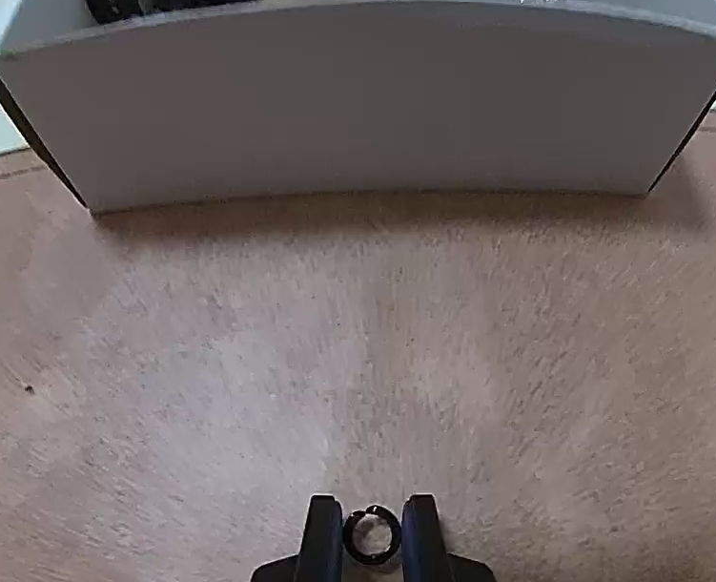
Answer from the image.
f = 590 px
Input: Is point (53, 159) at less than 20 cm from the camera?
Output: yes
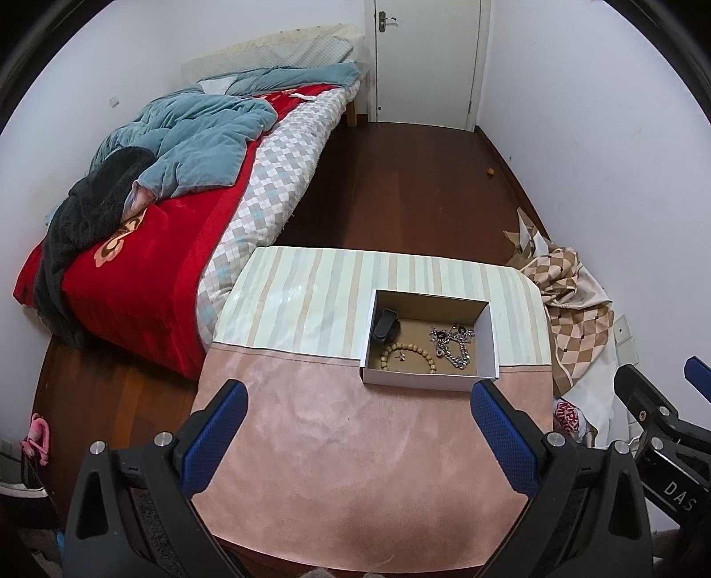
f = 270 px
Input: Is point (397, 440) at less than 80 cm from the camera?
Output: yes
